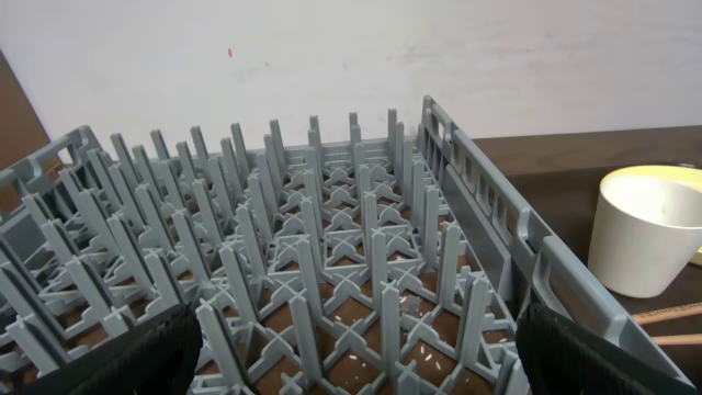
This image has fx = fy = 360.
Q: How much do the fingers need to go left or right to get in line with the white cup near (647, 229)?
A: 21.9 cm right.
Q: How far is the white cup near (647, 229) beyond where the jaws currently end, along the gripper axis?
A: 15.5 cm.
